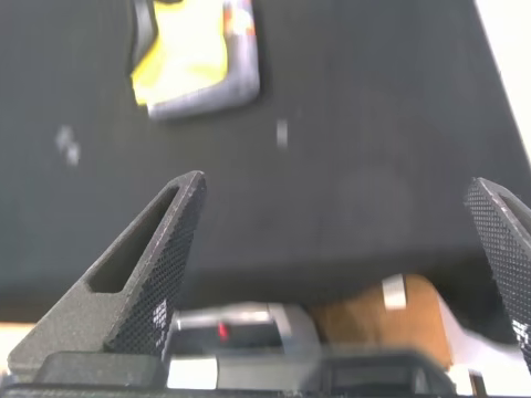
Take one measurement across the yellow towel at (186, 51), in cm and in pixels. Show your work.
Actual size ≈ 9.7 cm
Endpoints: (147, 53), (226, 50)
Apparent size = √((226 − 147)² + (53 − 50)²) = 79 px
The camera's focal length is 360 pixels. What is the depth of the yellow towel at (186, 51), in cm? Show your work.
Depth = focal length × actual size ÷ apparent size = 360 × 9.7 ÷ 79 = 44.2 cm
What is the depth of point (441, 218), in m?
0.409
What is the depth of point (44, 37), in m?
0.641
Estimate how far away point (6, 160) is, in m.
0.547
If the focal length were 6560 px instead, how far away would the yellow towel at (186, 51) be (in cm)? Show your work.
Depth = focal length × actual size ÷ apparent size = 6560 × 9.7 ÷ 79 = 805.5 cm
